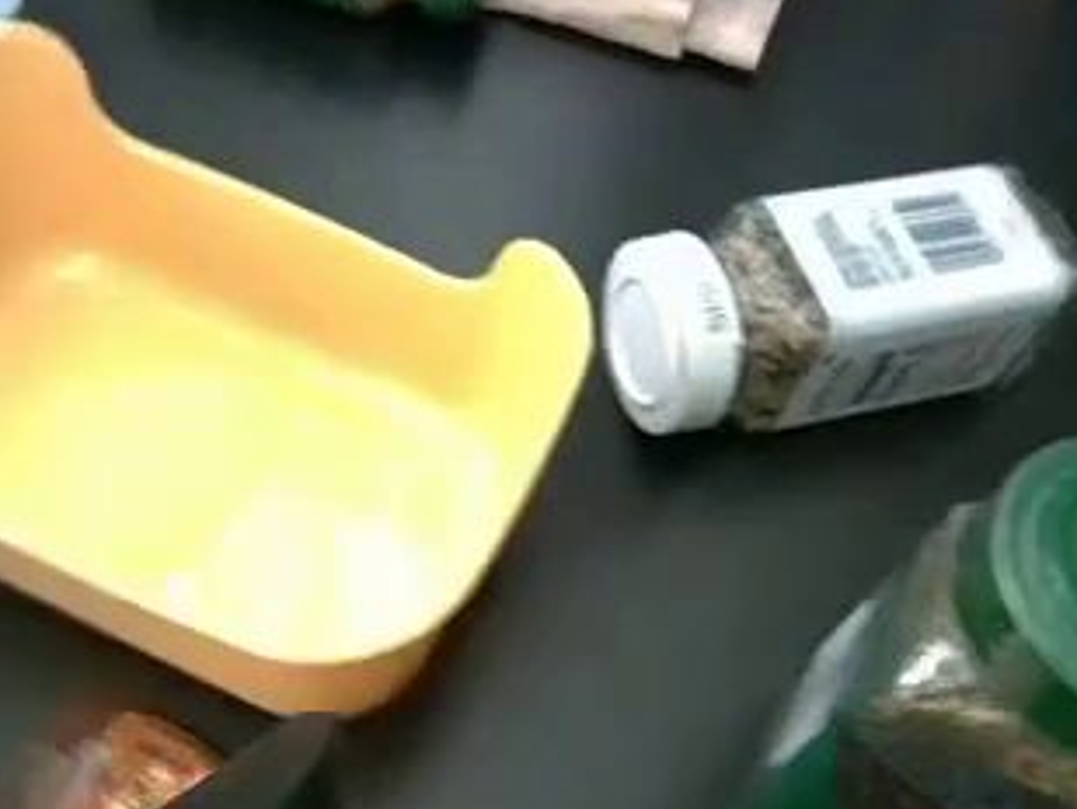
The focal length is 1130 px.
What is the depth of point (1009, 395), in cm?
29.7
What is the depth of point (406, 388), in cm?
26.8
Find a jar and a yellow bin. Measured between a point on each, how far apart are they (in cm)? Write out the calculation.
Jar: at (869, 294), depth ≈ 25.0 cm
Yellow bin: at (203, 416), depth ≈ 26.5 cm
Gap in the image plane ≈ 15.3 cm
Depth gap = 26.5 − 25.0 = 1.5 cm
Distance = √(gap in the image plane² + depth gap²) = √(15.3² + 1.5²) = 15.4 cm
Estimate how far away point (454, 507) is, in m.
0.26
